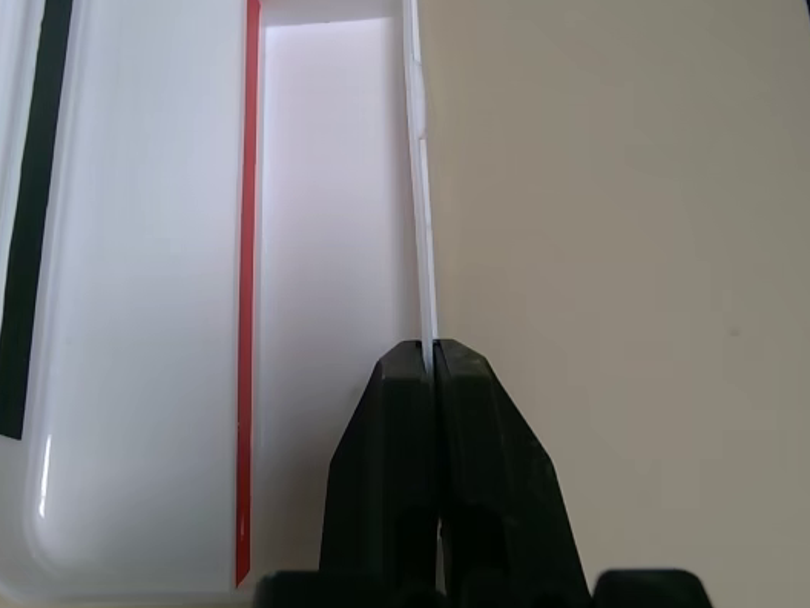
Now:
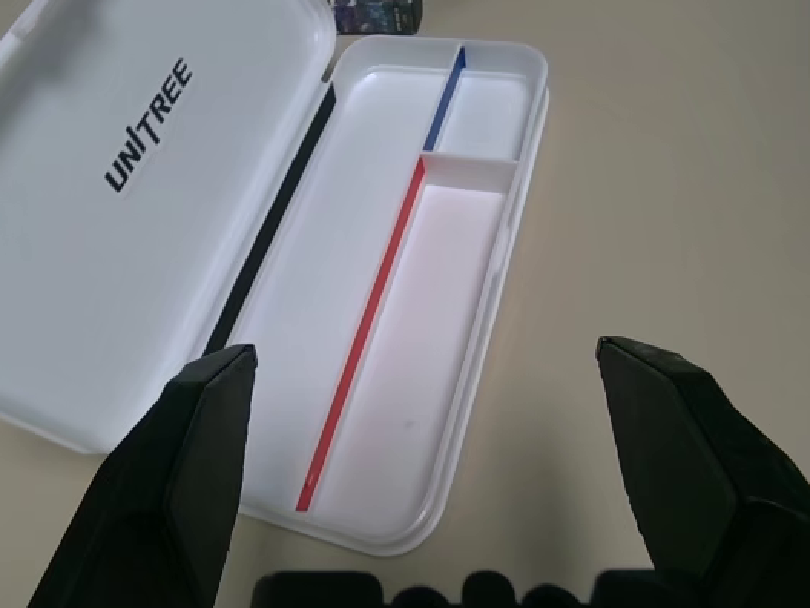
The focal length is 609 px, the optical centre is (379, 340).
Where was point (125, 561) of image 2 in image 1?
on the gripper
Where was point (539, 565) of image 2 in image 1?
hidden
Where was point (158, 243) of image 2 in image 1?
out of view
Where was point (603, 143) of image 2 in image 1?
out of view
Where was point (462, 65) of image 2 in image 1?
out of view
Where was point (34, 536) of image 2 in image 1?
out of view
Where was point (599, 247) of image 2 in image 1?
[539, 71]
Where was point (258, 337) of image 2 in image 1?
[74, 324]
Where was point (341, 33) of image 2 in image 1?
out of view
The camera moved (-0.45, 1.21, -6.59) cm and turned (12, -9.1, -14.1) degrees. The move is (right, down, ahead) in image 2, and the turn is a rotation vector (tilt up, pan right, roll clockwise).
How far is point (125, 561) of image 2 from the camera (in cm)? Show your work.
Match in image 1: it moves with the camera, so can't triangulate
Estimated depth: about 7.6 cm
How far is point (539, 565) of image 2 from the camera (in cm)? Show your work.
Match in image 1: hidden, so can't triangulate
Estimated depth: about 16.5 cm
